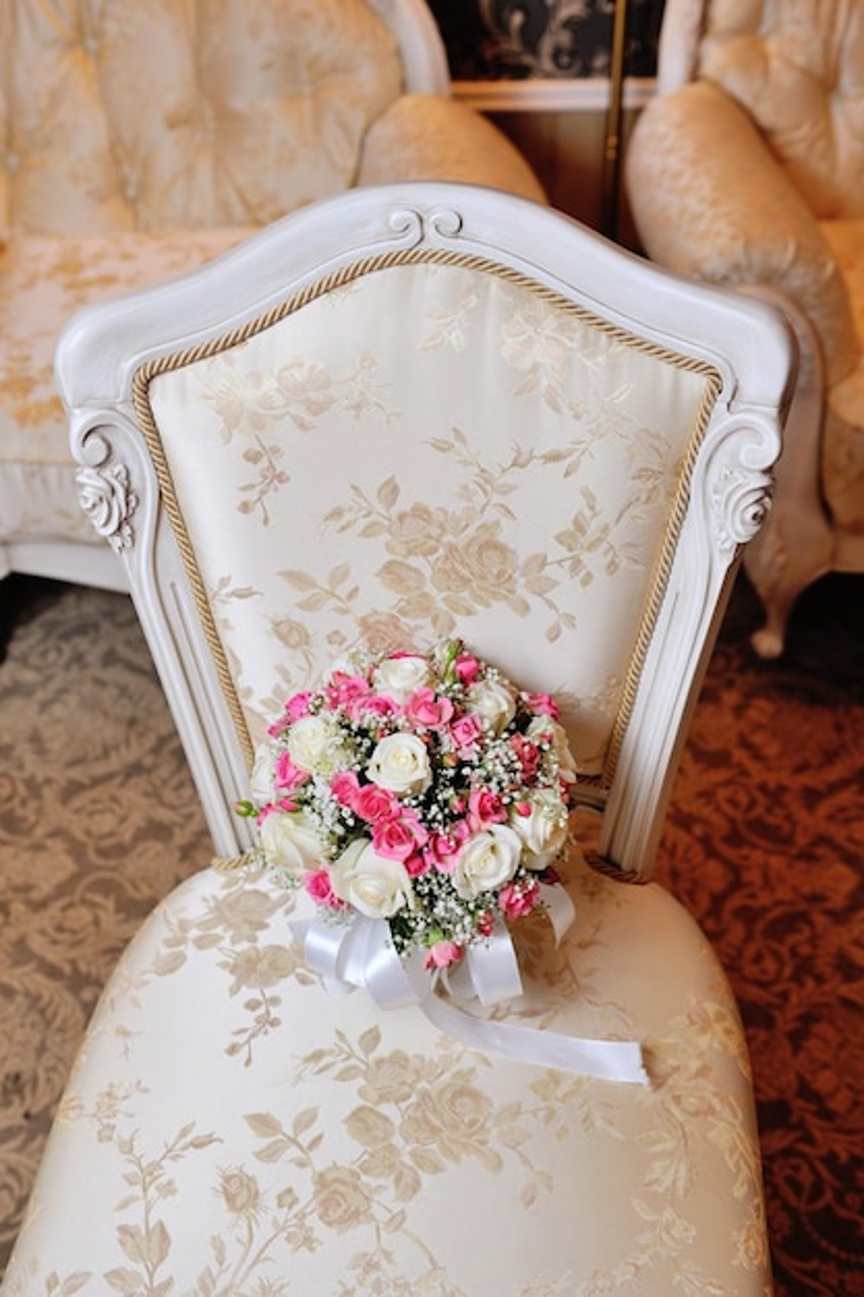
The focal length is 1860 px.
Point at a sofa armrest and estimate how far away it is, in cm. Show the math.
Pixel: (732, 212)
Edges: (645, 108), (858, 353)
Size in pixels = sqrt((858 - 645)^2 + (353 - 108)^2) = 325 px
Real size: about 36.6 cm
Depth = focal length * real size / size in pixels = 1860 * 36.6 / 325 = 209.5 cm
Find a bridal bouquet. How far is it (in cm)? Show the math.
Pixel: (415, 798)
Edges: (253, 773), (564, 823)
Size in pixels = sqrt((564 - 253)^2 + (823 - 773)^2) = 315 px
Real size: about 21.1 cm
Depth = focal length * real size / size in pixels = 1860 * 21.1 / 315 = 124.6 cm
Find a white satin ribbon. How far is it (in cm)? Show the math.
Pixel: (467, 981)
Edges: (293, 927), (641, 1059)
Size in pixels = sqrt((641 - 293)^2 + (1059 - 927)^2) = 372 px
Real size: about 26.6 cm
Depth = focal length * real size / size in pixels = 1860 * 26.6 / 372 = 133.0 cm
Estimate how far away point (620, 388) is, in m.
1.213
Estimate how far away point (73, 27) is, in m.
2.402
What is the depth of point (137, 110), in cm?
241.8
